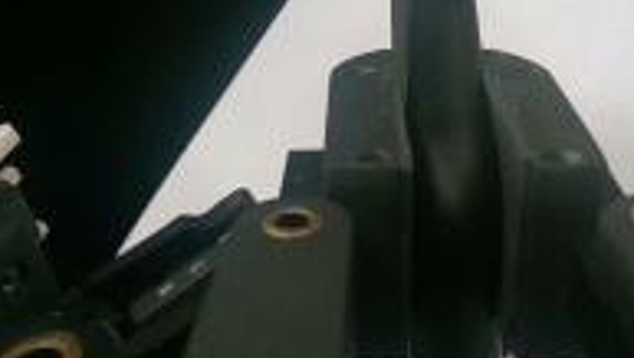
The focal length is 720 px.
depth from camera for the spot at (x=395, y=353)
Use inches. About 3.4 inches from the camera.
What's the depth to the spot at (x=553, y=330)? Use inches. Maybe 3.3 inches.
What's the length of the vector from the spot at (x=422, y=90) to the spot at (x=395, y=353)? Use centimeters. My estimate is 3.5 centimeters.
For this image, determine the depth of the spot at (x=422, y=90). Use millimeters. 98 millimeters from the camera.
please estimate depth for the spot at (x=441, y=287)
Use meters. Its depth is about 0.088 meters.
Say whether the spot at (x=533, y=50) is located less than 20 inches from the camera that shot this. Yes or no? Yes
